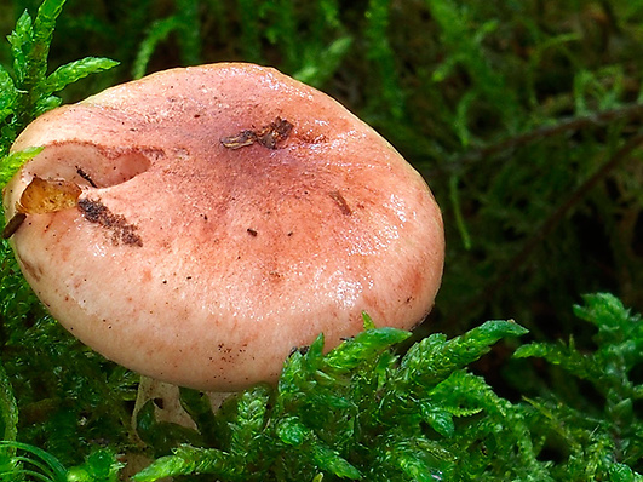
Input: Measure the width of the mushroom from the image.
(A) 108mm
(B) 52mm
Output: (B)
Input: depth from camera for the mushroom
(A) 141mm
(B) 96mm
Output: (A)
